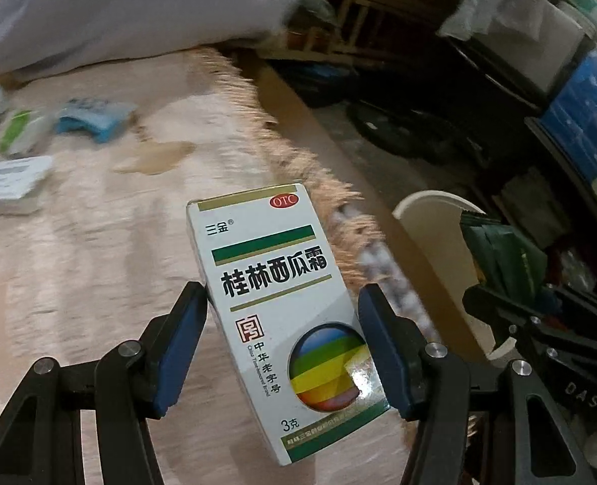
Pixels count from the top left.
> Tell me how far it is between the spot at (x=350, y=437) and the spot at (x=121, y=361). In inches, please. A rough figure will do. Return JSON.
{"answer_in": 6}
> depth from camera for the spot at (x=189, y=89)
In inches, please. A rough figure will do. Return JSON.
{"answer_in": 10}
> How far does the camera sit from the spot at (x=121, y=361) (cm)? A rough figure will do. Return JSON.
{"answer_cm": 7}
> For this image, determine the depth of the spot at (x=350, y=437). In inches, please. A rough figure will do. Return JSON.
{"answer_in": 6}
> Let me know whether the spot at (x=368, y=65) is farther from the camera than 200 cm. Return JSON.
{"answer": false}
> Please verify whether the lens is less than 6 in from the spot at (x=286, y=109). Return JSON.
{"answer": false}
